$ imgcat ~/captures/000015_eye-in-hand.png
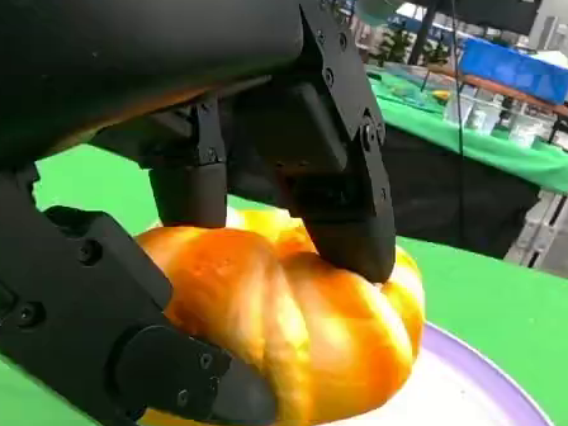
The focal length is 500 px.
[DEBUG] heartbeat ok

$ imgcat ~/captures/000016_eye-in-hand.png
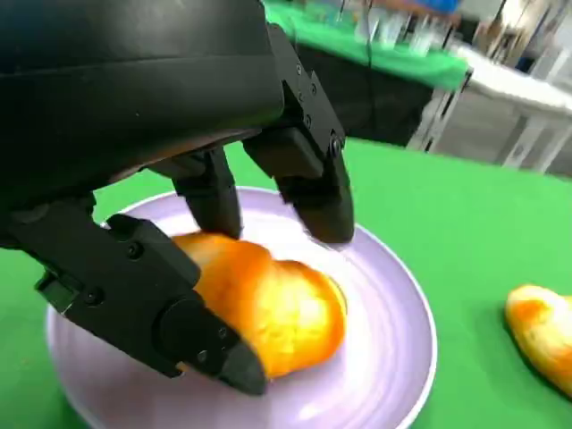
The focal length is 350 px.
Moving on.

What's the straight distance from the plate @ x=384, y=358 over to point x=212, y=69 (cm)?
17.2 cm
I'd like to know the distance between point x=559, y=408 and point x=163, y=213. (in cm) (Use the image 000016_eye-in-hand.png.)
26.3 cm
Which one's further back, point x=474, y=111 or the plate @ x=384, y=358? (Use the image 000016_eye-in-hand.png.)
point x=474, y=111
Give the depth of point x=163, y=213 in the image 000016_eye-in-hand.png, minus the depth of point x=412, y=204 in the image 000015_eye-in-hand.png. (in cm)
-76.0 cm
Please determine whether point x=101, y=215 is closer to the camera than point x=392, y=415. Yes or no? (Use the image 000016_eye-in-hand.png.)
no
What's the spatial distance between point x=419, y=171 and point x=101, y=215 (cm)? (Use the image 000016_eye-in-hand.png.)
36.1 cm
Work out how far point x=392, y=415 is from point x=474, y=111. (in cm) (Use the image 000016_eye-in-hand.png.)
489.4 cm
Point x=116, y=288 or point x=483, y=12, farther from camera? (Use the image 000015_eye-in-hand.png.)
point x=483, y=12
